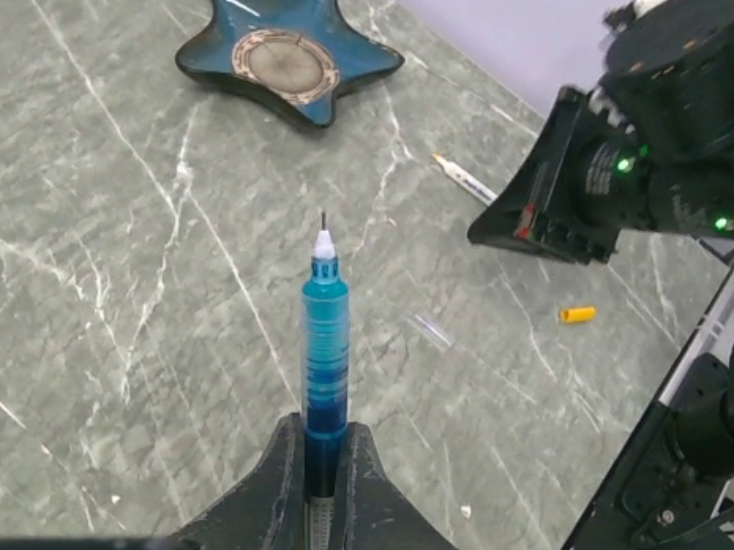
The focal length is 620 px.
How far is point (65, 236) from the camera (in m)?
0.47
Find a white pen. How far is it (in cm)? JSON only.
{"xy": [452, 169], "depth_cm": 60.9}
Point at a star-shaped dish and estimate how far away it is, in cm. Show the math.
Location: (277, 46)
Opposite edges: (213, 9), (379, 77)
Span in pixels = √((379 - 213)² + (77 - 9)²) = 179 px
True span ≈ 17.2 cm
Distance from the camera = focal length · true span / span in pixels = 620 · 17.2 / 179 = 59.6 cm
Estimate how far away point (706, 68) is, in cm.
25.8
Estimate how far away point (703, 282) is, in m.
0.64
